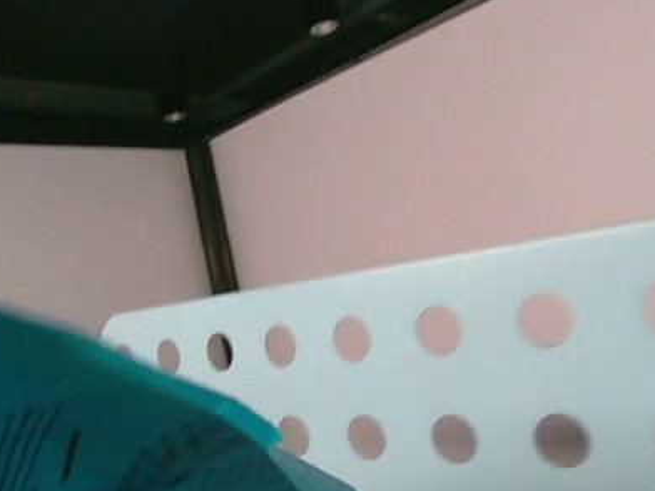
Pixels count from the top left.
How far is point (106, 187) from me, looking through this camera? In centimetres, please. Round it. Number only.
87
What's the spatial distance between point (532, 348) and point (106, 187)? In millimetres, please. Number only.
750
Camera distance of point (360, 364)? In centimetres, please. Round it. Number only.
27
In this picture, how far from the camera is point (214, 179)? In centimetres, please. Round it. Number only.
96
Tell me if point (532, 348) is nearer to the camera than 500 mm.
yes
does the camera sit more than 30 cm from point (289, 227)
yes
